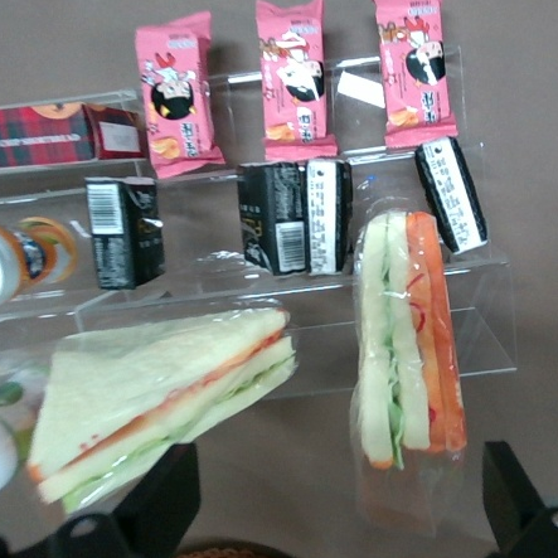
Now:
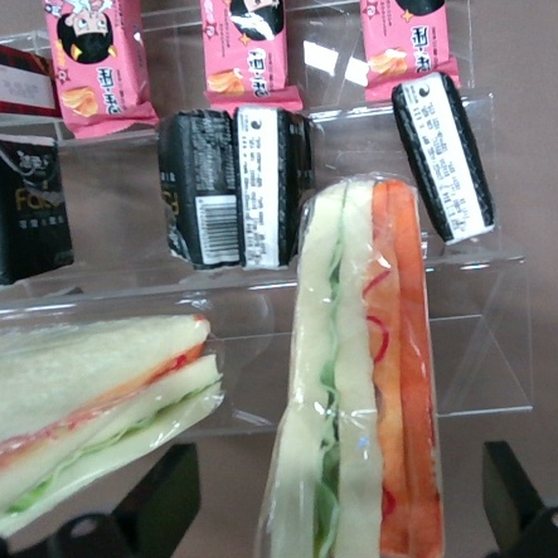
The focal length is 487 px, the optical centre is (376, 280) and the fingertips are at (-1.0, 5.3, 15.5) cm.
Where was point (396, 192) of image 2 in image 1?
[422, 220]
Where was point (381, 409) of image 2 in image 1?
[423, 360]
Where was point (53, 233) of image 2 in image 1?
[156, 250]
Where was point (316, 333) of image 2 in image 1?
[378, 314]
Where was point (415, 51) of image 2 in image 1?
[424, 109]
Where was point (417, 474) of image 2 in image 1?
[448, 397]
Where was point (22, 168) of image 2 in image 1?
[140, 203]
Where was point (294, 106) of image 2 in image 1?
[331, 149]
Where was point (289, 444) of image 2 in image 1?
[370, 381]
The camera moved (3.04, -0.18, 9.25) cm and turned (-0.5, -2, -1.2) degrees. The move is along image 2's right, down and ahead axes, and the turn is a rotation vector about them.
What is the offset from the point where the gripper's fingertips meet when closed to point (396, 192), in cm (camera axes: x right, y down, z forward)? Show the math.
Same point in image 1: (422, 220)
Lens distortion: small
Corrected for the turn = (422, 220) rotated by (0.5, 2, 1.2) degrees = (441, 217)
Parallax in x = 441 - 396 = 45 px
Pixels from centre = 441 - 376 = 65 px
Depth = (focal length · move right - pixels from centre · move ahead) / parallax = (487 · 3.04 - 65 · 9.25) / 45 = (1480.48 - 601.25) / 45 = 879.23 / 45 = 19.5 cm
Right of the camera = (x - centre x) · depth / focal length = (396 - 376) · 19.5 / 487 = 0.8 cm
Down from the camera = (y - centre y) · depth / focal length = (192 - 280) · 19.5 / 487 = -3.5 cm
Offset = (right, down, depth) - fingertips = (0.8, -3.5, 19.5) - (-1.0, 5.3, 15.5) = (1.8, -8.8, 4.0) cm
Is that point where the fingertips would close? no
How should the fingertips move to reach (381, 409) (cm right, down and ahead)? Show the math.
Same point in image 1: (423, 360)
Lens distortion: small
Corrected for the turn = (423, 360) rotated by (0.5, 2, 1.2) degrees = (438, 357)
Parallax in x = 438 - 381 = 57 px
Pixels from centre = 438 - 376 = 62 px
Depth = (focal length · move right - pixels from centre · move ahead) / parallax = (487 · 3.04 - 62 · 9.25) / 57 = (1480.48 - 573.5) / 57 = 906.98 / 57 = 15.9 cm
Right of the camera = (x - centre x) · depth / focal length = (381 - 376) · 15.9 / 487 = 0.2 cm
Down from the camera = (y - centre y) · depth / focal length = (409 - 280) · 15.9 / 487 = 4.2 cm
Offset = (right, down, depth) - fingertips = (0.2, 4.2, 15.9) - (-1.0, 5.3, 15.5) = (1.2, -1.1, 0.4) cm
Is that point where the fingertips would close? maybe
